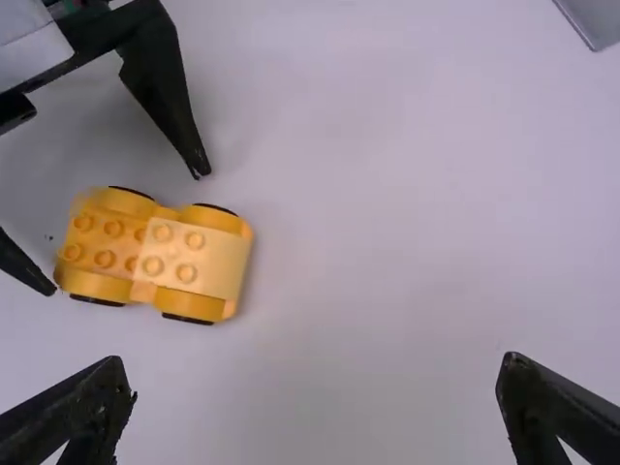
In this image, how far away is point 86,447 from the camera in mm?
81

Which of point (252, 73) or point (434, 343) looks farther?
point (252, 73)

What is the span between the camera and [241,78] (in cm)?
24.5

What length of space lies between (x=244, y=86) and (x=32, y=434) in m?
0.222

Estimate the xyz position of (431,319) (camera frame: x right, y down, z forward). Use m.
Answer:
(0.069, 0.047, 0.219)

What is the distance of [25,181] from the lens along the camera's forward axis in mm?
222

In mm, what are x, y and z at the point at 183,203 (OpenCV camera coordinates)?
(-76, -20, 225)

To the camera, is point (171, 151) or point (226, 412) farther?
point (171, 151)

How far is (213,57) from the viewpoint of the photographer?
0.247 m

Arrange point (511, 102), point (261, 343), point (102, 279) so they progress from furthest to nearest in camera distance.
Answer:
point (511, 102) → point (261, 343) → point (102, 279)

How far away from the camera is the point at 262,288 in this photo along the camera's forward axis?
0.712 ft

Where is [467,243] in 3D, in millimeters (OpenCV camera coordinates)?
(95, 4, 230)

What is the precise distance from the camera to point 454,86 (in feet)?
0.829

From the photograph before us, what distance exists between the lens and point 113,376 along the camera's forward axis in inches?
3.51

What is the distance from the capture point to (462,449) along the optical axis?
205mm

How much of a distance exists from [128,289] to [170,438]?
82 mm

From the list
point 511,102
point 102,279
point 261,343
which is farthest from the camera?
point 511,102

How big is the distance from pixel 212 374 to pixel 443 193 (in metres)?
0.172

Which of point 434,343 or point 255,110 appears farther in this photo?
point 255,110

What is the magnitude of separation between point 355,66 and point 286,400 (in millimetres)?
211

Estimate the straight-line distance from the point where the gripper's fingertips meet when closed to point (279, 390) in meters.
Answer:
0.123

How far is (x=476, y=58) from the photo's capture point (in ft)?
0.849

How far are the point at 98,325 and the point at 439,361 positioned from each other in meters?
0.191

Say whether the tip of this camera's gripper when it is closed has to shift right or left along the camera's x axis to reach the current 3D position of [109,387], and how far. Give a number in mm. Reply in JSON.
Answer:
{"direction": "left", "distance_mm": 47}

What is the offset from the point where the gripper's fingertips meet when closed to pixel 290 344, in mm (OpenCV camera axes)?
(-12, 25, 117)

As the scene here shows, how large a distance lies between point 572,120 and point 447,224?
0.118 m

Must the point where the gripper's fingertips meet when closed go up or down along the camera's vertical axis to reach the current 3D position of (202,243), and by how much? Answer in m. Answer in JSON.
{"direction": "up", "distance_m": 0.032}
